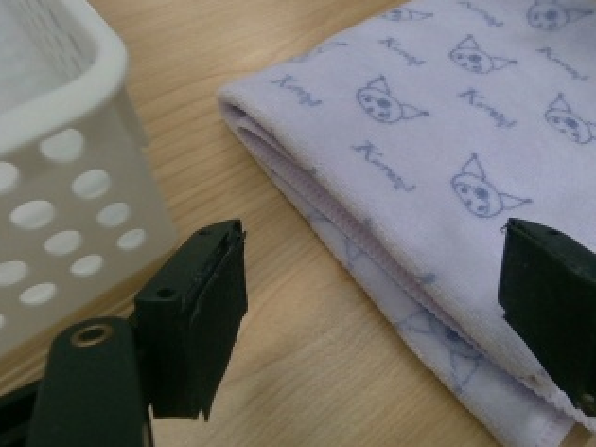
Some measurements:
Query: I want to know how far the spot at 127,220 is from the camera. (in m) Reply in plain English.
Result: The camera sees the spot at 127,220 at a depth of 0.130 meters.
Query: Which object lies further away from the lens, the spot at 298,99 or the spot at 498,387? Reply in plain English.
Result: In terms of distance to the camera, between the spot at 298,99 and the spot at 498,387 the larger belongs to the spot at 298,99.
Query: Between the towel at 498,139 and the spot at 369,42, which is further from where the shot was taken? Reply in plain English.
Result: Of the two, the spot at 369,42 and the towel at 498,139, the farther is the spot at 369,42.
Query: If I'm looking through this camera, how far away is the spot at 8,385? (in m) Reply in plain English.
Result: From the lens, the spot at 8,385 is about 0.137 meters away.
